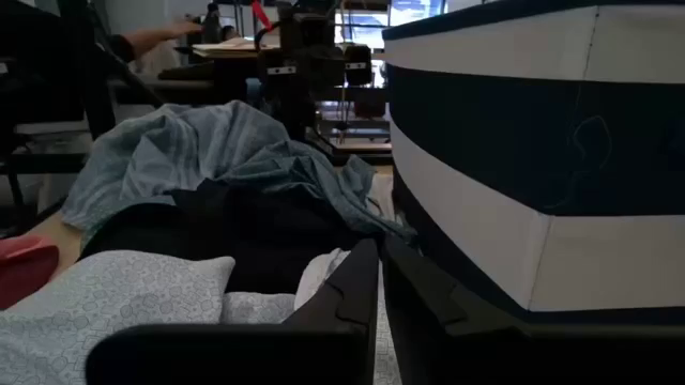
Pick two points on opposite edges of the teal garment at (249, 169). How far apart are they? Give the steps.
Actual size ≈ 42.2 cm
Endpoints: (84, 167), (374, 171)
Apparent size = √((374 - 84)² + (171 - 167)²) = 290 px
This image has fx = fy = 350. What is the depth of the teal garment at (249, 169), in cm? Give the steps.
Depth = focal length · actual size / apparent size = 350 · 42.2 / 290 = 50.9 cm
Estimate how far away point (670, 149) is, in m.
0.158
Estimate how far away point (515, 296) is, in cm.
21.0
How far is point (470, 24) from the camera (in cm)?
19.9
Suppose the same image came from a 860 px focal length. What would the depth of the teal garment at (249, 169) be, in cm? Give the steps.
Depth = focal length · actual size / apparent size = 860 · 42.2 / 290 = 125.1 cm
